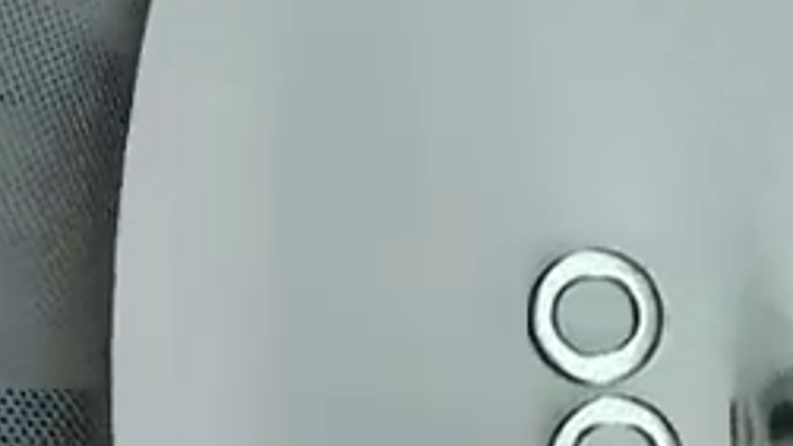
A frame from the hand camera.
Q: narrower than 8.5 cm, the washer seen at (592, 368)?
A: yep
